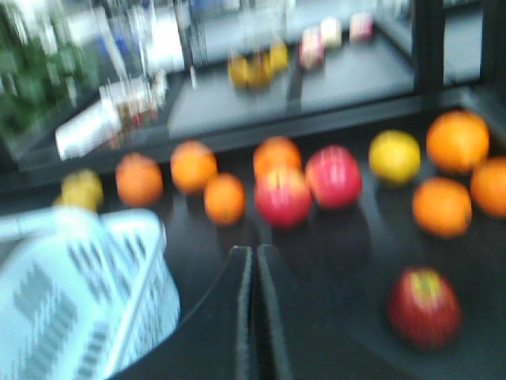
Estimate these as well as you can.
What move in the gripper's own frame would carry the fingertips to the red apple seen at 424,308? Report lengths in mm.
right 174, then down 194, then forward 220

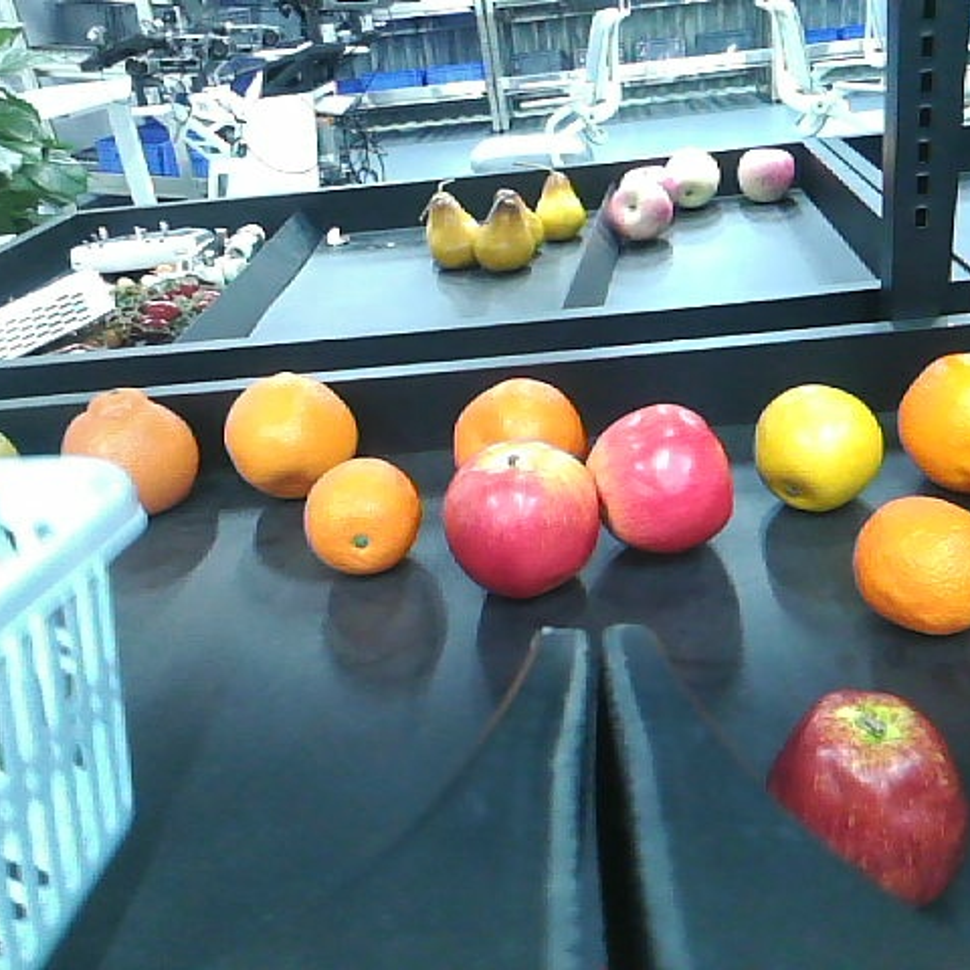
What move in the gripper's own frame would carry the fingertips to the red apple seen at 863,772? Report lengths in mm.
right 100, then down 166, then forward 194

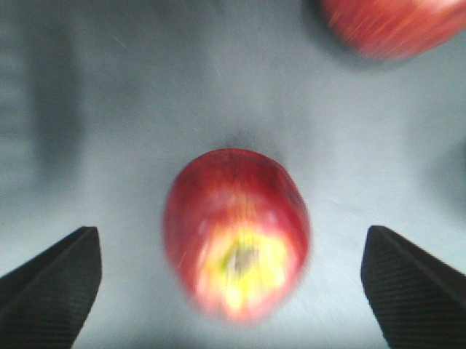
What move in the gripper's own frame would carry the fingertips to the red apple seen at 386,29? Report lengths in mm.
right 71, then up 69, then forward 76

